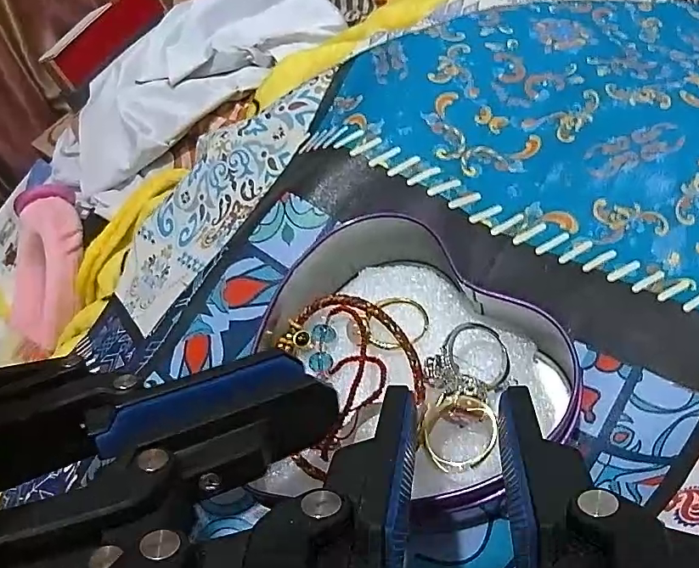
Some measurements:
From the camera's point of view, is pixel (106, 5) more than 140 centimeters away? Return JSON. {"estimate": false}
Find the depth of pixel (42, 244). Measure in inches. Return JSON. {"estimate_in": 22.7}
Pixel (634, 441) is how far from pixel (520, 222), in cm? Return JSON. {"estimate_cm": 9.7}
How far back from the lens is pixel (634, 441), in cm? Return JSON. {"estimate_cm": 13.7}
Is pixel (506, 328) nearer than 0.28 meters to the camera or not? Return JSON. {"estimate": true}
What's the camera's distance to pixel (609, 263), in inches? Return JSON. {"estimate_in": 6.9}
